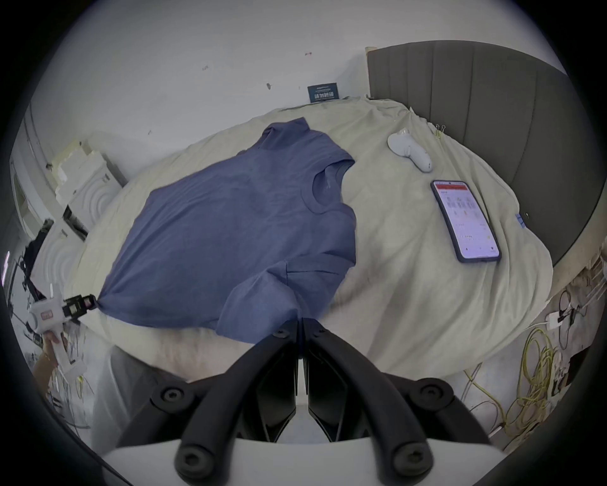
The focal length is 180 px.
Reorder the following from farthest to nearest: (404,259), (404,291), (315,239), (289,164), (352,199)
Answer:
(289,164) > (352,199) > (315,239) > (404,259) > (404,291)

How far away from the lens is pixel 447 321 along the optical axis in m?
0.140

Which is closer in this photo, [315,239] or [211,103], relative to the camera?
[315,239]

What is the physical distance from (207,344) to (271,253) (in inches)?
5.96

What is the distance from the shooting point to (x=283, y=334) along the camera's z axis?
85mm

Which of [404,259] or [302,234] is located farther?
[302,234]

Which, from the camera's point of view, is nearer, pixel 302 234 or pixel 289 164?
pixel 302 234

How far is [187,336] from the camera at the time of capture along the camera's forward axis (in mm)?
198

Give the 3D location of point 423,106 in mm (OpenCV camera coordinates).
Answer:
(355, -408, 350)

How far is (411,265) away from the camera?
7.35 inches

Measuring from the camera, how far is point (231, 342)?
187 millimetres

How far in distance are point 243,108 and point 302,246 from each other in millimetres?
1132

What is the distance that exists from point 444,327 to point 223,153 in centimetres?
70.4

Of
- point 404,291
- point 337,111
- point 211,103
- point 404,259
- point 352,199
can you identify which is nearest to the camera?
point 404,291

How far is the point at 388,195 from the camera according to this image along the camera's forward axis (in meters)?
0.260

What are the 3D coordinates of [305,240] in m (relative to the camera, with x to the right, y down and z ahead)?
(0.002, -0.003, 0.236)

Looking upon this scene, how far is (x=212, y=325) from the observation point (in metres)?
0.201

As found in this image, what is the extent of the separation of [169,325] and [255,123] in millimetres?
899

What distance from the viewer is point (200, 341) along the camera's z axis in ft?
0.633

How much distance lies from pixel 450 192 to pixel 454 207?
0.036 m

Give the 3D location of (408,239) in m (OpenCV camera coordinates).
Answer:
(0.135, -0.004, 0.208)

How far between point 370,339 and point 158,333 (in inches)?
12.21

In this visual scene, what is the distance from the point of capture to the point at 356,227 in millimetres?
239
